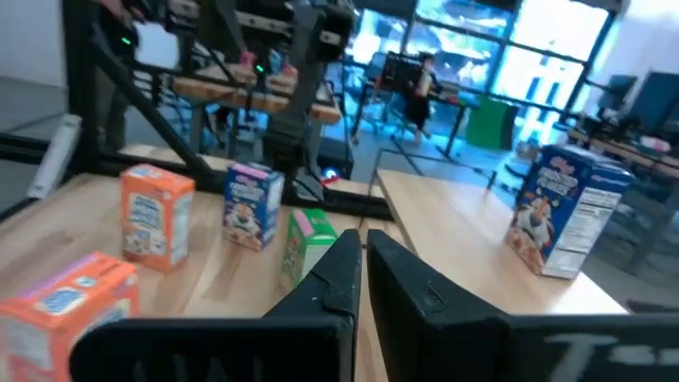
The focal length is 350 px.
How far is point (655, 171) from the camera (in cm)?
288.8
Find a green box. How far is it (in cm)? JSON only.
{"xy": [312, 235], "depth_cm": 37.3}
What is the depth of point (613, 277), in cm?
250.5
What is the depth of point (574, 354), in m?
0.035
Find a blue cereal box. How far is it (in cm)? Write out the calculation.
Position in the image: (578, 180)
Endpoints: (528, 265), (594, 153)
Apparent size = √((594 − 528)² + (265 − 153)²) = 130 px
Actual size ≈ 12.6 cm
Depth = focal length × actual size / apparent size = 350 × 12.6 / 130 = 33.9 cm
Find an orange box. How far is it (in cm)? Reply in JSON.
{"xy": [156, 197], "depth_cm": 41.0}
